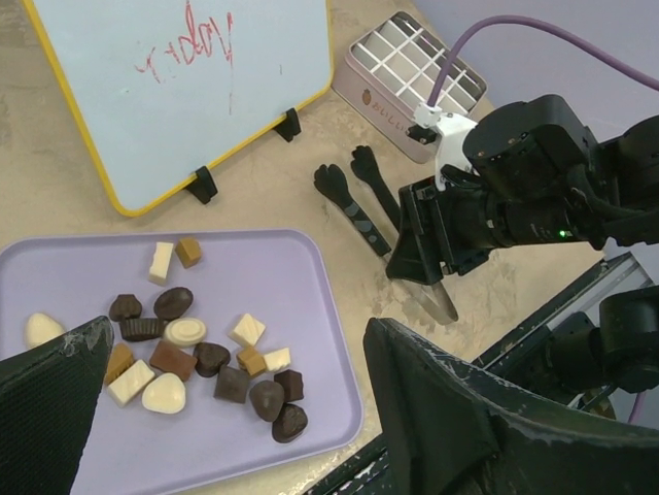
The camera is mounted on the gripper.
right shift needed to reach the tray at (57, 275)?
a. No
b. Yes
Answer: a
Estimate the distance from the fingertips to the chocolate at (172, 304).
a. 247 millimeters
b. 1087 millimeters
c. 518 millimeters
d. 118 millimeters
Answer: a
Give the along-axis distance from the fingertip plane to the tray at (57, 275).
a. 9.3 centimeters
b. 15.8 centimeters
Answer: b
